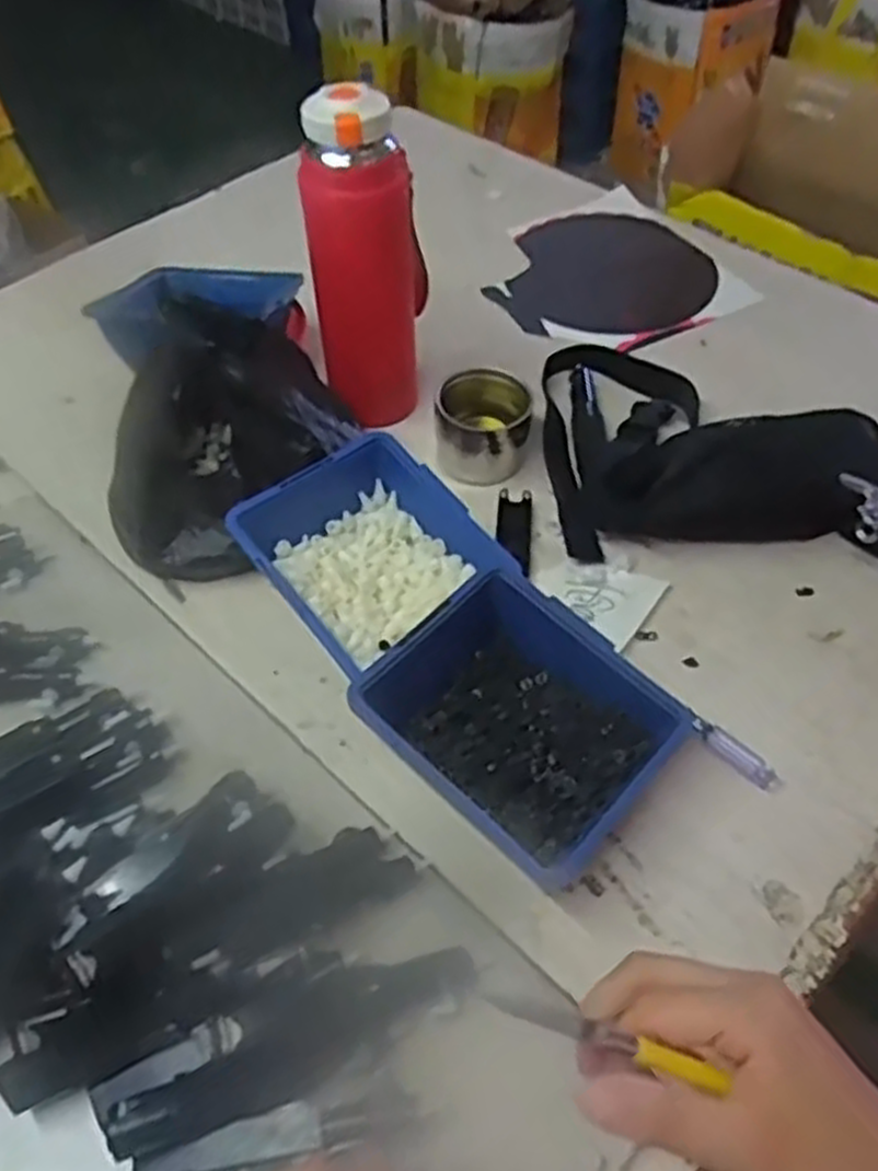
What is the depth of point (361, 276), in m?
0.556
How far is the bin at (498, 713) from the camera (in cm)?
46.7
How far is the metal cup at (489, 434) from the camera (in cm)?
61.5
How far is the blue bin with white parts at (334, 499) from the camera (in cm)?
53.7
